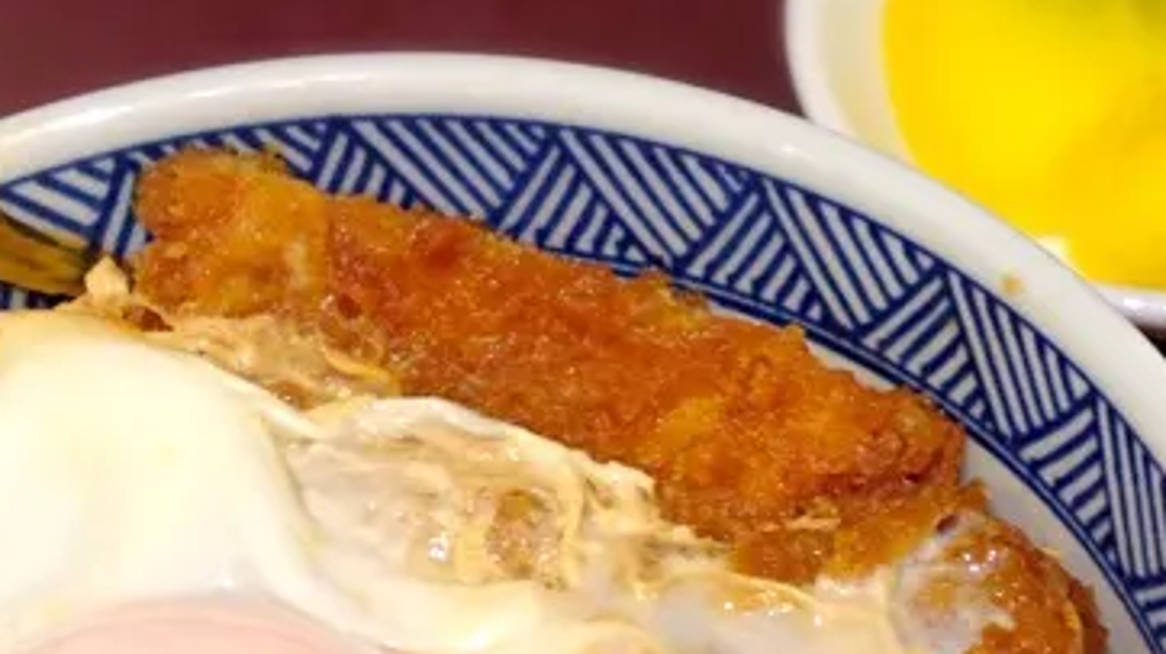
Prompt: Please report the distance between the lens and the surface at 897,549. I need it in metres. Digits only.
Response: 0.318

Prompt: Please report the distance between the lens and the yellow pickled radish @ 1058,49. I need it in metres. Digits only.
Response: 0.419

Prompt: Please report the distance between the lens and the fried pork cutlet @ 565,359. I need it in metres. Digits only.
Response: 0.326

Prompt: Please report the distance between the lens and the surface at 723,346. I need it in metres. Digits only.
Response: 0.326

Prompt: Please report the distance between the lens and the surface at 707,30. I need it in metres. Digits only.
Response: 0.433

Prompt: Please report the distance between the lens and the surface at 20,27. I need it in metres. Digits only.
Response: 0.431

